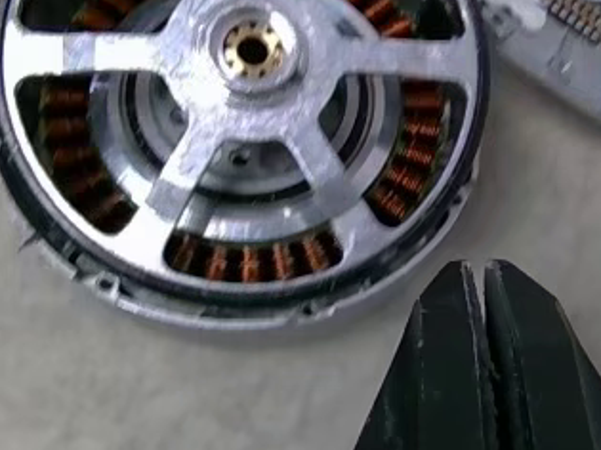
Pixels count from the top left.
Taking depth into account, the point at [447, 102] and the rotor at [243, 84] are 0.04 meters apart.
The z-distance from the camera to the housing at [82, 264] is 0.12 meters.
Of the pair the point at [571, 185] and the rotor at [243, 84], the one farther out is the point at [571, 185].
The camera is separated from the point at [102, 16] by 0.13 meters.
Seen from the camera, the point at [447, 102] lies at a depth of 0.13 meters.
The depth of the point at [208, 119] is 0.12 meters.
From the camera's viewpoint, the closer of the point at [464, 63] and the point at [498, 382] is the point at [498, 382].
